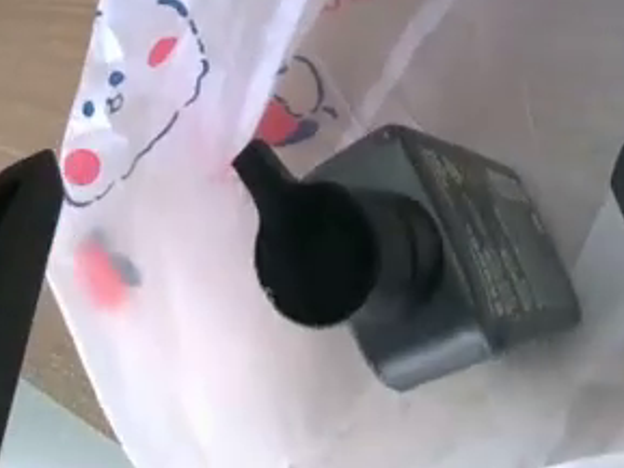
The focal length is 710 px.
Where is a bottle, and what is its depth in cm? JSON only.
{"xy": [402, 251], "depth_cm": 15.3}
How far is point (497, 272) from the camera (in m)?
0.184
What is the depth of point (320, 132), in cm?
29.6
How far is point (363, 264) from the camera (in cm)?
14.0
